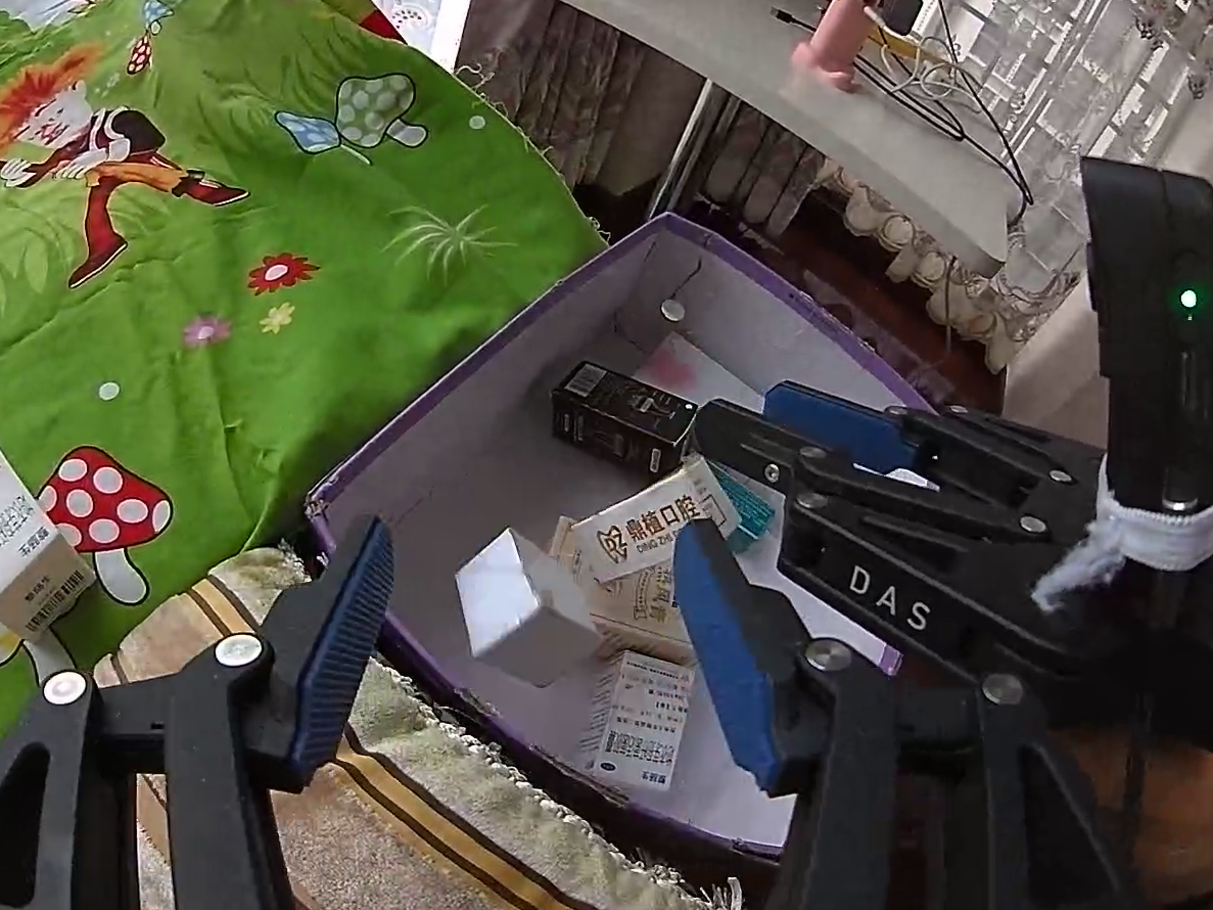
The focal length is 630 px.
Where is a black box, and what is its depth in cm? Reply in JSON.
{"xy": [617, 416], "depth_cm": 36.7}
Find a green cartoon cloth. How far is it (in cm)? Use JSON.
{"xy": [151, 218], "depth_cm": 30.5}
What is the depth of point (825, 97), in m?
0.423
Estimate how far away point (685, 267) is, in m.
0.420
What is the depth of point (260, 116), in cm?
33.3
